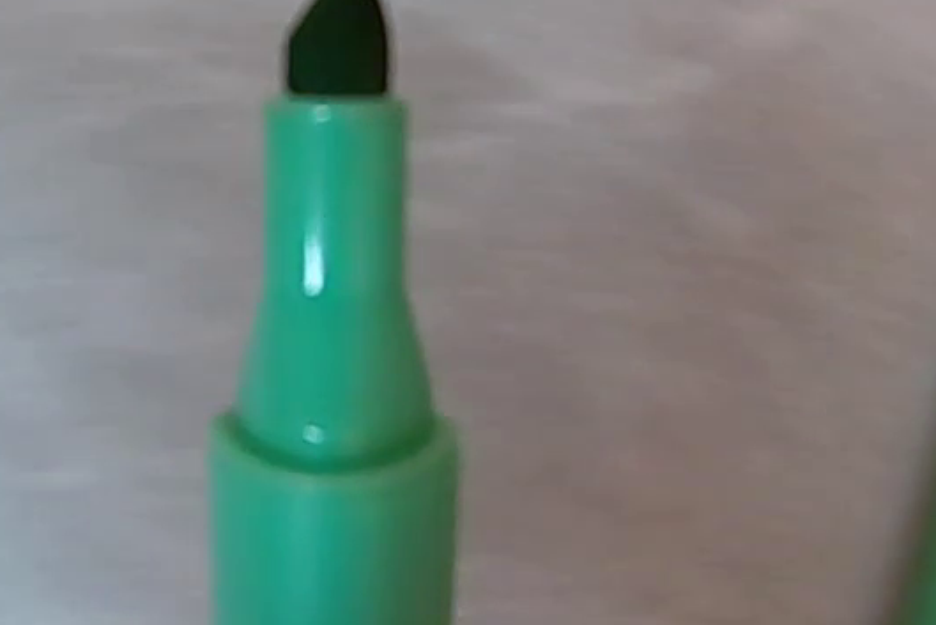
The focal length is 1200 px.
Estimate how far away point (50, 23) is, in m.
0.198
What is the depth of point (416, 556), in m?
0.065
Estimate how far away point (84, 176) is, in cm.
19.1
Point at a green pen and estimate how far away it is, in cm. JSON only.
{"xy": [331, 459], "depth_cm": 6.4}
